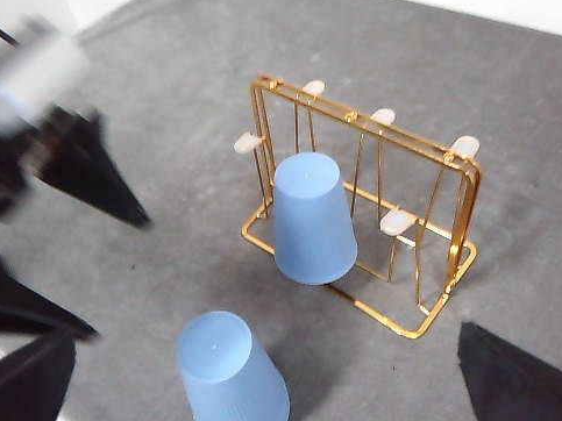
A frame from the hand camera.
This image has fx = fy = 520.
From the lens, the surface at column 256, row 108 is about 525 millimeters away.
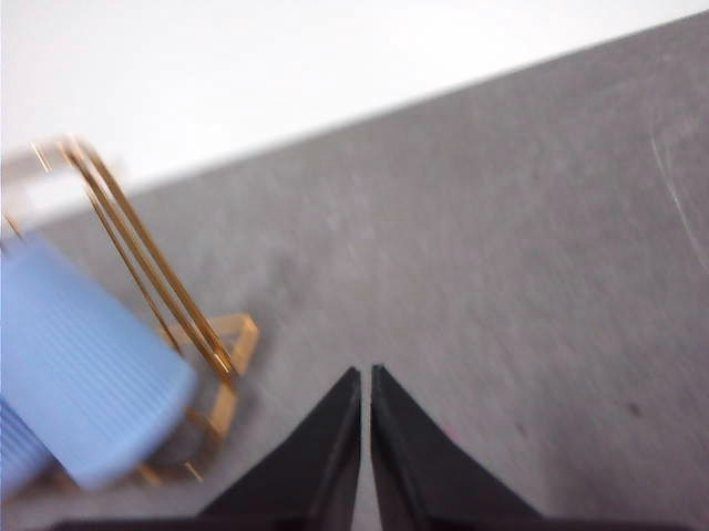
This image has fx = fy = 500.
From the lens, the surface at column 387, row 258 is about 396 millimeters away.
